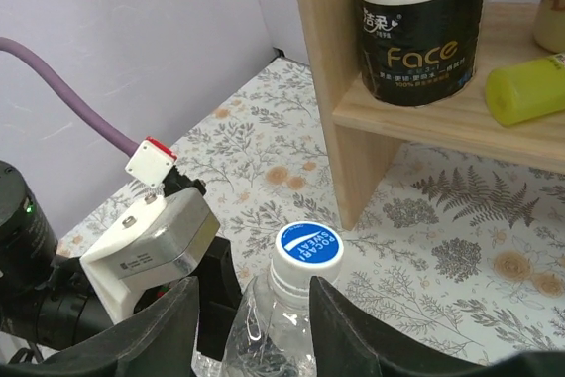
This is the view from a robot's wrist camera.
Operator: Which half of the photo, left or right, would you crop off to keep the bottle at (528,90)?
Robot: left
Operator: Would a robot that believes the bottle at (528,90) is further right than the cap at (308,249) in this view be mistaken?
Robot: no
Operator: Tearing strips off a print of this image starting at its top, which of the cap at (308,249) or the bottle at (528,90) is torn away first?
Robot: the bottle
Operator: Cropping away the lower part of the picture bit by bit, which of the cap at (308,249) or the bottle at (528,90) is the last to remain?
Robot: the bottle
